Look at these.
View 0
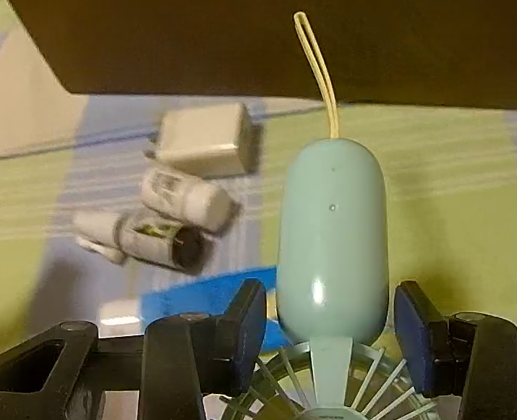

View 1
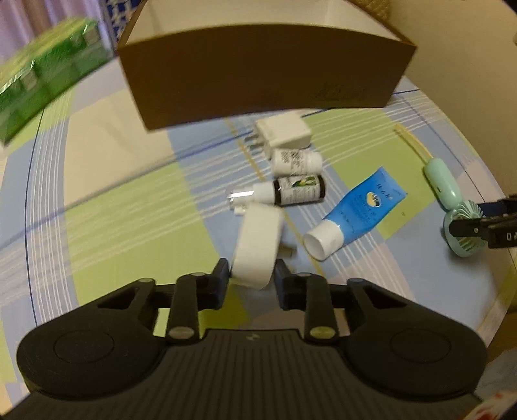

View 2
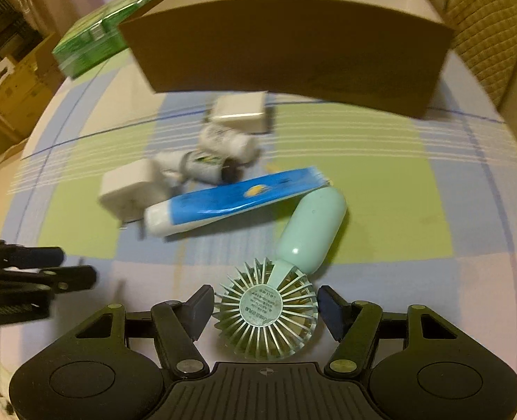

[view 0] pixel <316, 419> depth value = 4.3 inches
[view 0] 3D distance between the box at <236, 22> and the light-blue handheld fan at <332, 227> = 7.9 inches
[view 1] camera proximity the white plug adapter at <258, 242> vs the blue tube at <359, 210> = the white plug adapter
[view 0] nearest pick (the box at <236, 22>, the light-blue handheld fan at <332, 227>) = the light-blue handheld fan
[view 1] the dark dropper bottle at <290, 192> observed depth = 8.2 inches
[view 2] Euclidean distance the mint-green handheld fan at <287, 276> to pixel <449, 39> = 8.9 inches
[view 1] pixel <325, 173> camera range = 9.6 inches
